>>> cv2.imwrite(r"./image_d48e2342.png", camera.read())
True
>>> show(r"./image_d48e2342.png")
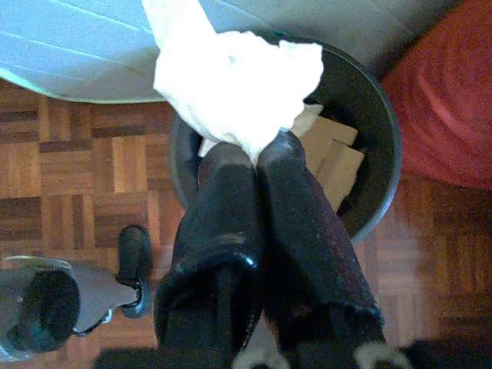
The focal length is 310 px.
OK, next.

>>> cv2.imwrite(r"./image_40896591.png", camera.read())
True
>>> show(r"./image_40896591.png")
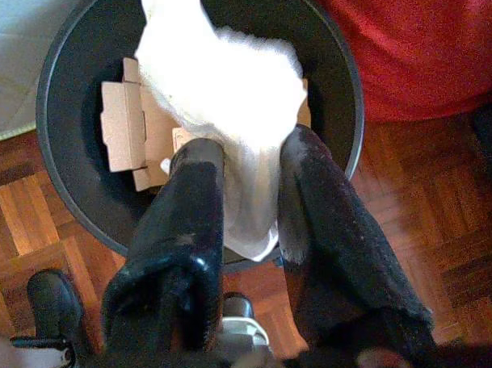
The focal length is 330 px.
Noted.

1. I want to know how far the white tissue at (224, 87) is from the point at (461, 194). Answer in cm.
68.9 cm.
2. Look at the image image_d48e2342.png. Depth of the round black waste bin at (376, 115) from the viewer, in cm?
43.0 cm.
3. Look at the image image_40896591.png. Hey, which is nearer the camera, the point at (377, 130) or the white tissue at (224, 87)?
The white tissue at (224, 87).
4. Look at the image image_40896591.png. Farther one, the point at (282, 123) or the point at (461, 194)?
The point at (461, 194).
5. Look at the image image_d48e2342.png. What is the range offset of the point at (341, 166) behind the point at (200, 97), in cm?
39.6 cm.
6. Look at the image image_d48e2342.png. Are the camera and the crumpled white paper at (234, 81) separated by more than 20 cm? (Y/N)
N.
